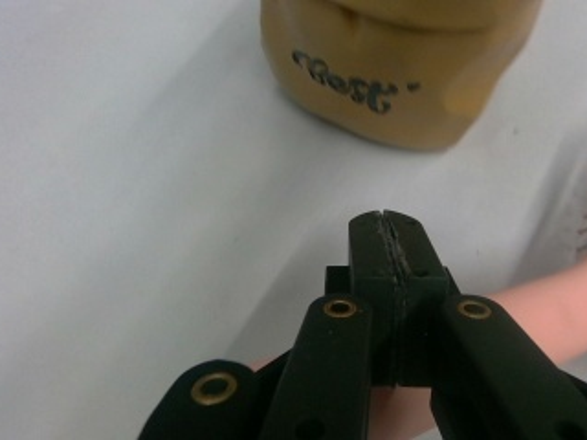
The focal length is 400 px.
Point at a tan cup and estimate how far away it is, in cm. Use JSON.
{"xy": [387, 65], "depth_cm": 9.9}
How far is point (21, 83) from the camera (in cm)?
16.0
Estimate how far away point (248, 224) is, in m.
0.137
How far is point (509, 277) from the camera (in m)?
0.127
